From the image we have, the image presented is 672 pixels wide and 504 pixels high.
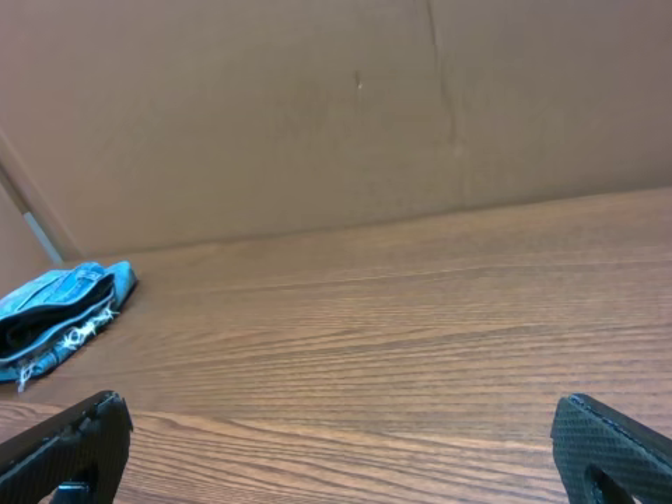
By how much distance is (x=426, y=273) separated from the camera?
1.661 feet

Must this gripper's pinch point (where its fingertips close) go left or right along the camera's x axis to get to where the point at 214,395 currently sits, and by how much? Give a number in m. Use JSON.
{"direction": "left", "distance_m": 0.113}

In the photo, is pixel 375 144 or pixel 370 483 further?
pixel 375 144

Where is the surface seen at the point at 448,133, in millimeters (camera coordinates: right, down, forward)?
(143, -150, 572)

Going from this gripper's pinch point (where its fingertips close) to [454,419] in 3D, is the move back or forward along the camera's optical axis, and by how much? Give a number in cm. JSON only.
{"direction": "forward", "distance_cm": 22.4}

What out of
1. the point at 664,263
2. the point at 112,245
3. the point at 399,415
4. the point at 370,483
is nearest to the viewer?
the point at 370,483

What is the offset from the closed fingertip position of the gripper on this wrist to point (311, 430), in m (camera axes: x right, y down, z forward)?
(-0.019, 0.103, 0.254)

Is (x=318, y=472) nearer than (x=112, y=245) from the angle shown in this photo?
Yes

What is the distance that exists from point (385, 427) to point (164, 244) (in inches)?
25.85

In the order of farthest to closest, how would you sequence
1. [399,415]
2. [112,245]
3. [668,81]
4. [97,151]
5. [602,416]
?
[112,245] → [97,151] → [668,81] → [399,415] → [602,416]

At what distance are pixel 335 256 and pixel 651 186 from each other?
396mm

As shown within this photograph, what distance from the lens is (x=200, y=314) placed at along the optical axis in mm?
578

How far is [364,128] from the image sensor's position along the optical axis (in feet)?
1.968

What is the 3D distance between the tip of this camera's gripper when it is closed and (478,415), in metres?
0.256

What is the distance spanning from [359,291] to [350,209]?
0.196m

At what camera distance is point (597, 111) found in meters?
0.508

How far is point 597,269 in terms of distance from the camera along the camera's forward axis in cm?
42.3

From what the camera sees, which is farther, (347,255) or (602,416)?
(347,255)

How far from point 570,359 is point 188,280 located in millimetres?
536

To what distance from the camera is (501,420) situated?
307mm

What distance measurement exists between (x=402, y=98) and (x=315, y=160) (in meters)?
0.154

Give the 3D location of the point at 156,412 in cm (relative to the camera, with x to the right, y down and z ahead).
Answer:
(-16.8, 15.0, 42.6)

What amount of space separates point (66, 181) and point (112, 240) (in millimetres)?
136

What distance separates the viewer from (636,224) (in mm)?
468

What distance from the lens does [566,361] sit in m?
0.335

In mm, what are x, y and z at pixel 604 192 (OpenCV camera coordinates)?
(331, -73, 552)

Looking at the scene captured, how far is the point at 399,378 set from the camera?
371 millimetres
